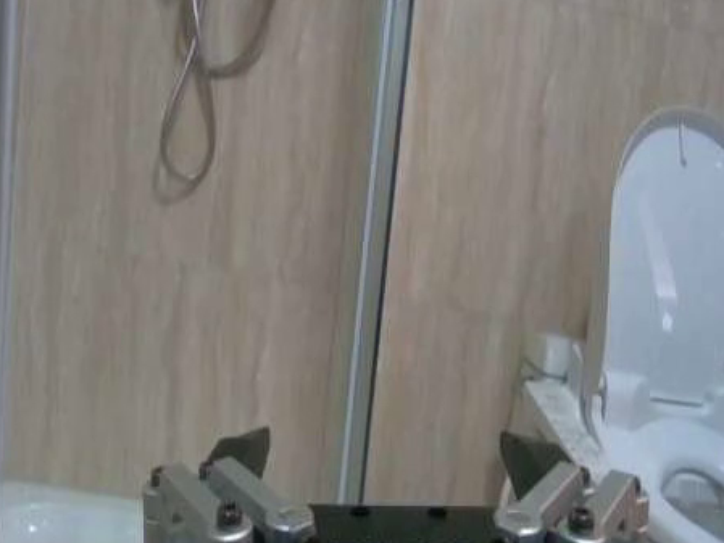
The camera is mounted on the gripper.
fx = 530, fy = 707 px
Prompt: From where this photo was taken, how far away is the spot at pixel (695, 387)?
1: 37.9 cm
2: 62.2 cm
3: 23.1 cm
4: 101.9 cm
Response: 4

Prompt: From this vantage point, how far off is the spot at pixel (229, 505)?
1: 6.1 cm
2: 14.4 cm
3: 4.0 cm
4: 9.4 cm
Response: 2

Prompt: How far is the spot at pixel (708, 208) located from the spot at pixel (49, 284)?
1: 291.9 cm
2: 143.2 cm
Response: 2

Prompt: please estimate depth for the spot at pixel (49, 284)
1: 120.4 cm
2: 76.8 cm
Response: 1

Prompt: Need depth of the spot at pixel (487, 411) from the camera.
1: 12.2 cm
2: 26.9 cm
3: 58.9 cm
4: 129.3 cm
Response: 4

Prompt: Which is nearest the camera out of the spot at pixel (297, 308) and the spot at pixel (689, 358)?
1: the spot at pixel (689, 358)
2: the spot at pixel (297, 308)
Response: 1

